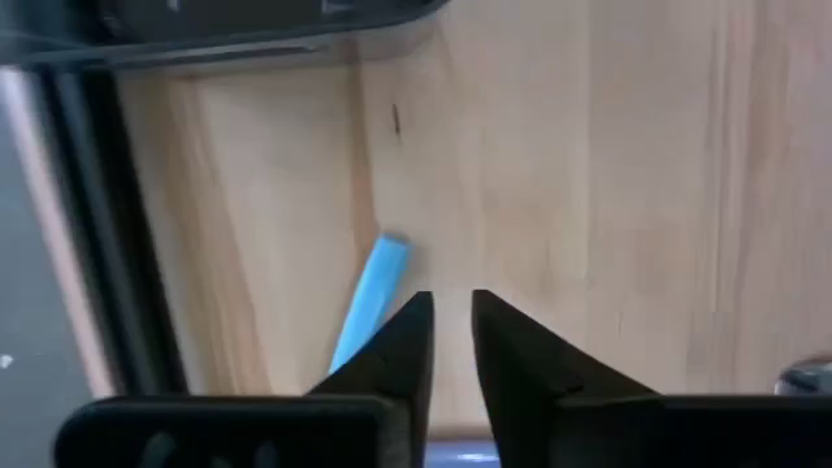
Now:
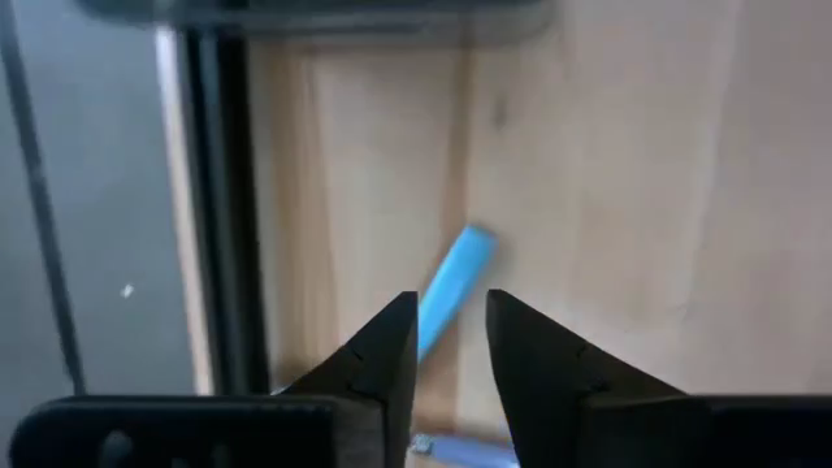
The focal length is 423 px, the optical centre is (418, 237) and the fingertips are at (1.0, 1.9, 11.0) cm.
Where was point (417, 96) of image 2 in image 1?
[311, 115]
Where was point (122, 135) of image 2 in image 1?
out of view
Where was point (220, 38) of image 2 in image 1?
[82, 72]
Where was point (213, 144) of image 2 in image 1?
[92, 187]
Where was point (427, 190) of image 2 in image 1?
[335, 206]
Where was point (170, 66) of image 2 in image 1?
[23, 107]
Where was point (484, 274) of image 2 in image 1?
[403, 278]
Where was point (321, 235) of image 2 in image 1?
[232, 265]
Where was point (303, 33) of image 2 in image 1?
[180, 60]
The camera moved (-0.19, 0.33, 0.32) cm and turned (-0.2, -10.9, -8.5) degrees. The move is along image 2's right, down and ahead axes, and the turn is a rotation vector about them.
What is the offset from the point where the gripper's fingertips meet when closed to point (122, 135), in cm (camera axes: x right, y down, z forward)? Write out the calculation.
Match in image 1: out of view, so can't triangulate
Depth ≈ 21.0 cm
Right of the camera ≈ -14.9 cm
Down from the camera ≈ -5.1 cm
Offset = (right, down, depth) - fingertips = (-14.9, -5.1, 21.0) - (1.0, 1.9, 11.0) = (-15.9, -7.0, 10.0) cm
Between the fingers? no
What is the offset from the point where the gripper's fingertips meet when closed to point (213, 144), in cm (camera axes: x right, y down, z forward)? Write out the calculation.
Match in image 1: (92, 187)
Lens distortion: small
Corrected for the turn = (92, 187) rotated by (0.2, 10.9, 8.5) degrees = (214, 154)
Parallax in y = 154 - 144 = 10 px
Pixels from centre = 154 - 237 = -83 px
Depth = (focal length × move down - pixels from centre × move ahead) / parallax = (423 × 0.33 - (-83) × 0.32) / 10 = (139.59 - (-26.56)) / 10 = 166.15 / 10 = 16.6 cm
Right of the camera = (x - centre x) × depth / focal length = (213 - 418) × 16.6 / 423 = -8.0 cm
Down from the camera = (y - centre y) × depth / focal length = (144 - 237) × 16.6 / 423 = -3.6 cm
Offset = (right, down, depth) - fingertips = (-8.0, -3.6, 16.6) - (1.0, 1.9, 11.0) = (-9.0, -5.5, 5.6) cm
Between the fingers? no
